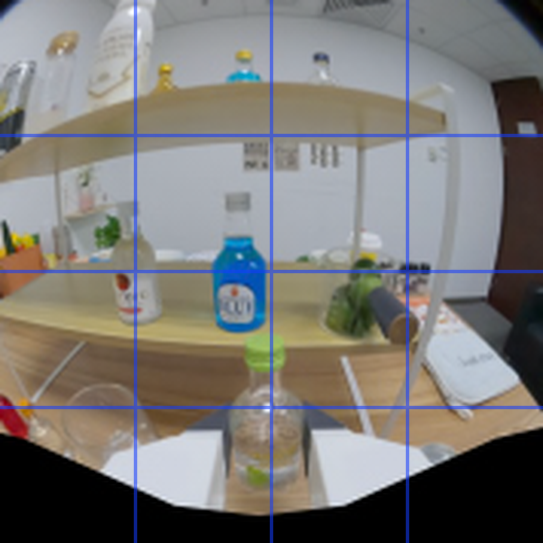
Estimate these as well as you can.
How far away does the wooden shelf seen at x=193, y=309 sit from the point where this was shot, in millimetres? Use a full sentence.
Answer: Seen from the camera, the wooden shelf seen at x=193, y=309 lies at a depth of 226 mm.
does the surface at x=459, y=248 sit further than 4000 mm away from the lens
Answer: No.
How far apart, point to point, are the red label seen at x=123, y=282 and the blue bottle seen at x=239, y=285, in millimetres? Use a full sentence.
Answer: The segment joining the red label seen at x=123, y=282 and the blue bottle seen at x=239, y=285 has a length of 90 mm.
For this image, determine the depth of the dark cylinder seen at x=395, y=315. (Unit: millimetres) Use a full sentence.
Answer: The z-distance from the camera to the dark cylinder seen at x=395, y=315 is 127 mm.
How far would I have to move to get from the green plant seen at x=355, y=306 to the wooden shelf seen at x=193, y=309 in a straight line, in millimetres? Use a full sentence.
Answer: The vector from the green plant seen at x=355, y=306 to the wooden shelf seen at x=193, y=309 has a length of 136 mm.
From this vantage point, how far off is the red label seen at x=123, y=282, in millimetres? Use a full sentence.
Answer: Judging by eye, the red label seen at x=123, y=282 is 179 mm from the camera.
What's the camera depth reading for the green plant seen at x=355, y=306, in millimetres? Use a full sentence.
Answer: Judging by eye, the green plant seen at x=355, y=306 is 176 mm from the camera.
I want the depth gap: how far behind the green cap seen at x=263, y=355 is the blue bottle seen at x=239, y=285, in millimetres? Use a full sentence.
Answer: With the green cap seen at x=263, y=355 set to zero depth, the blue bottle seen at x=239, y=285 sits at 82 mm.
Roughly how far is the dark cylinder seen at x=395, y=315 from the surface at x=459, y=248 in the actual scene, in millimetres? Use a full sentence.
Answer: The straight-line distance between the dark cylinder seen at x=395, y=315 and the surface at x=459, y=248 is 2601 mm.
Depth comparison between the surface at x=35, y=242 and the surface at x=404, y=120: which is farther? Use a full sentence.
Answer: In this photo, of the surface at x=35, y=242 and the surface at x=404, y=120, the more distant one is the surface at x=35, y=242.
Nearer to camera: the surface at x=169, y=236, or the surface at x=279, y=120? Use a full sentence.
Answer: Comparing the surface at x=169, y=236 with the surface at x=279, y=120, the nearer to the camera is the surface at x=279, y=120.
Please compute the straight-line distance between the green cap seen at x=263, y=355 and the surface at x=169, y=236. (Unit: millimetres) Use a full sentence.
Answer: Going straight from the green cap seen at x=263, y=355 to the surface at x=169, y=236 covers 2098 mm.
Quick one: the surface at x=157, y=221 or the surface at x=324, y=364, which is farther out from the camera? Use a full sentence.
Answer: Of the two, the surface at x=324, y=364 and the surface at x=157, y=221, the farther is the surface at x=157, y=221.
